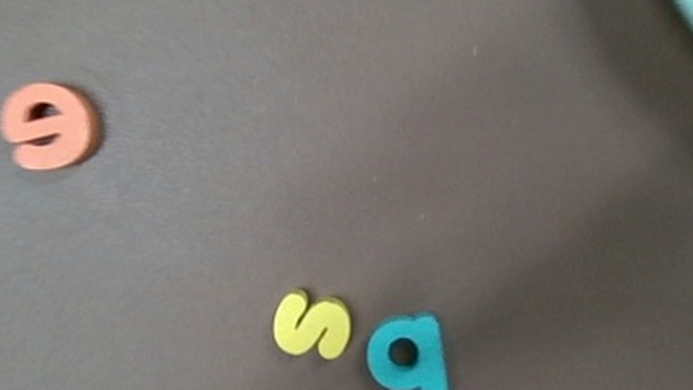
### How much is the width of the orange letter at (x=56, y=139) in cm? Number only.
2.9

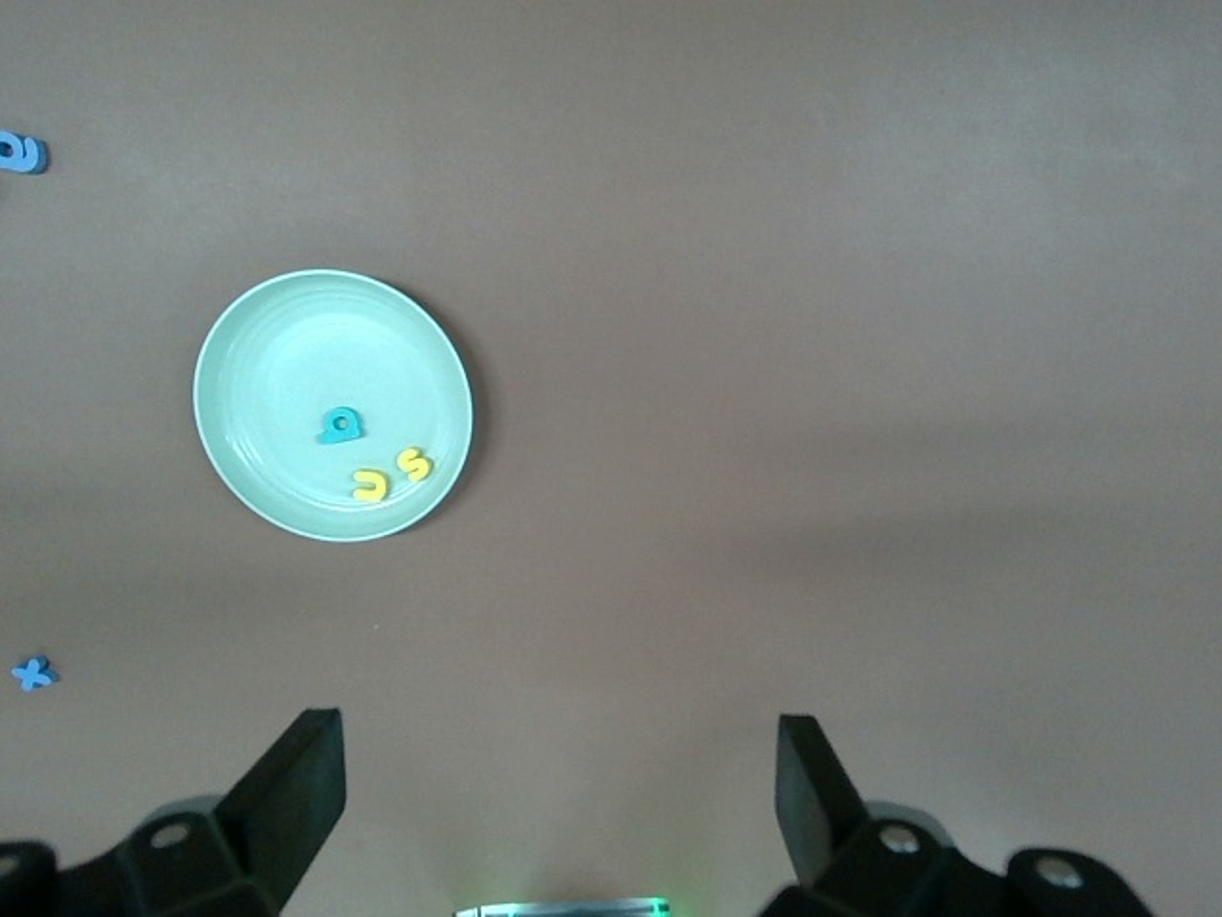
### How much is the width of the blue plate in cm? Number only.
19.9

